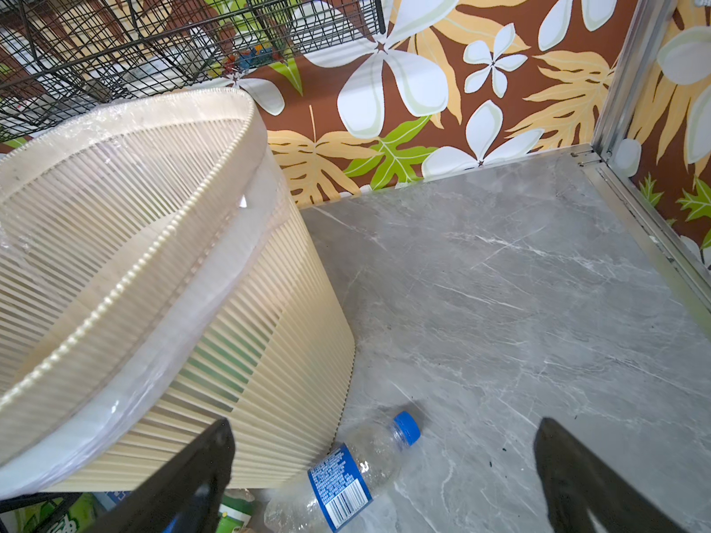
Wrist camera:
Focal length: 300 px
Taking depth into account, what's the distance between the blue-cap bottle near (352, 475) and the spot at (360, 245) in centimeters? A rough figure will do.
33 centimeters
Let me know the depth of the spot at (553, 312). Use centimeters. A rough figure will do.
36 centimeters
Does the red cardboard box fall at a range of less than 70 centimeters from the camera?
I can't tell, because I don't see any red cardboard box.
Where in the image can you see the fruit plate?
I don't see the fruit plate anywhere in the frame.
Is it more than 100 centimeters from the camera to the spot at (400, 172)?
no
